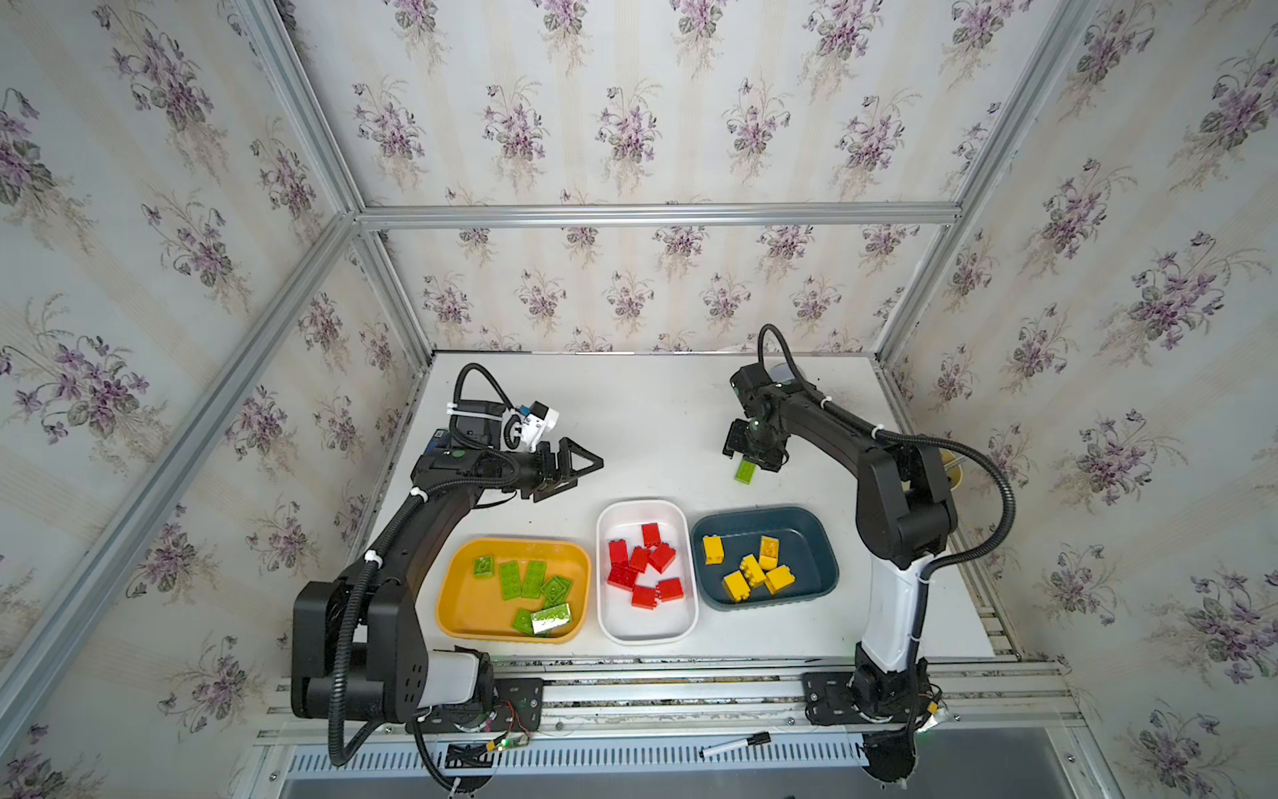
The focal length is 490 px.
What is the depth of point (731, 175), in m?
0.975
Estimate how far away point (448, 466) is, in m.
0.596
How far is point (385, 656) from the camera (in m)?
0.411
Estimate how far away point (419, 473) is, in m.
0.593
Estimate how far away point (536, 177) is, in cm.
98.2
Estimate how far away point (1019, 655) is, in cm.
83.8
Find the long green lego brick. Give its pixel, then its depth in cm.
(510, 572), 86.6 cm
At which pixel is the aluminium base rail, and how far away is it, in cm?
(715, 725), 73.3 cm
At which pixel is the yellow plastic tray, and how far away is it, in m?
(470, 606), 0.833 m
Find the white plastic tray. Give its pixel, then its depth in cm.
(647, 547), 89.9 cm
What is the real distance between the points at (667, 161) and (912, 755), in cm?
108.0
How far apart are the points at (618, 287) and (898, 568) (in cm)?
85.1
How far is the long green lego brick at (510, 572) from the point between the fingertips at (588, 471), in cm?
24.6
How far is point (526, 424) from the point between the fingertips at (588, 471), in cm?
12.6
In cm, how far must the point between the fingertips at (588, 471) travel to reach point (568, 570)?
20.9
